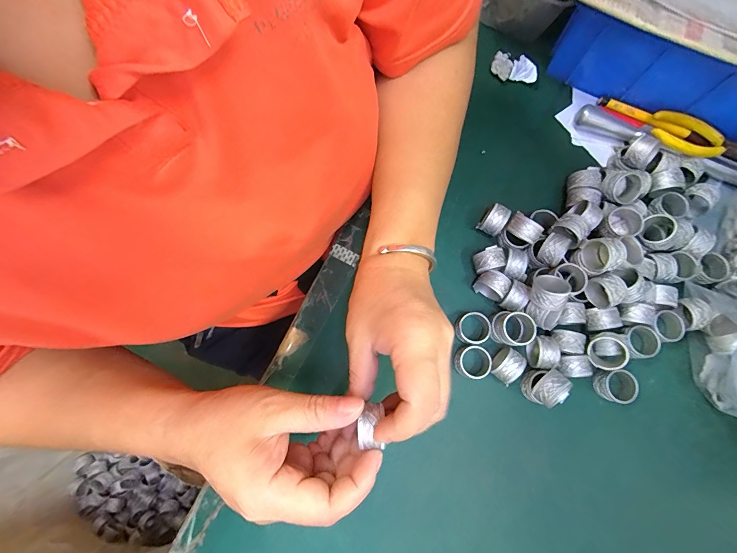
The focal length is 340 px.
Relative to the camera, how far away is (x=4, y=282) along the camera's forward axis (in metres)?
0.139

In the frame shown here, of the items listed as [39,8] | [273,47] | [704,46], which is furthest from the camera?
[704,46]

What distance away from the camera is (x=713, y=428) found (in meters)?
0.285

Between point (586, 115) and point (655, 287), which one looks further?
point (586, 115)

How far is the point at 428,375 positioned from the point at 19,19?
206 millimetres

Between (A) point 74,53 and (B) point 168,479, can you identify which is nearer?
(A) point 74,53

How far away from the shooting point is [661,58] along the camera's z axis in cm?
34.0

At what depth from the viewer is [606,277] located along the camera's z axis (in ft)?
0.900

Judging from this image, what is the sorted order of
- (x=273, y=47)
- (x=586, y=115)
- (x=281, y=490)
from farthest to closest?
(x=586, y=115), (x=281, y=490), (x=273, y=47)

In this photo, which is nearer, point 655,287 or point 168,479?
point 655,287

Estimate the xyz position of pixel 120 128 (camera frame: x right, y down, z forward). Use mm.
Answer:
(-89, -53, 120)

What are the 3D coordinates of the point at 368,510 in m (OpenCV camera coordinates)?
(0.000, 0.190, 0.273)

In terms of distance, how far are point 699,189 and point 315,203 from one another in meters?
0.351

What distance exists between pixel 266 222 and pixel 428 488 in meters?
0.251

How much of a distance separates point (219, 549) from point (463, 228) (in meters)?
0.342

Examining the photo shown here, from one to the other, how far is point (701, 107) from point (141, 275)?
51.2 cm

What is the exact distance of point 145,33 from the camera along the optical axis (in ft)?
0.373

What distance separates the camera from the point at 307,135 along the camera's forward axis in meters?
0.184

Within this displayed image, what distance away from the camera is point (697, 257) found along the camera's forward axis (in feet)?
0.982

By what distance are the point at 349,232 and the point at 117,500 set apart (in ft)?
2.062

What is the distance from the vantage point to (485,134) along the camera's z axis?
356mm

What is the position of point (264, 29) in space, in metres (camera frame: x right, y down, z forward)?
(-0.042, -0.100, 0.135)

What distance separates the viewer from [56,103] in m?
0.107
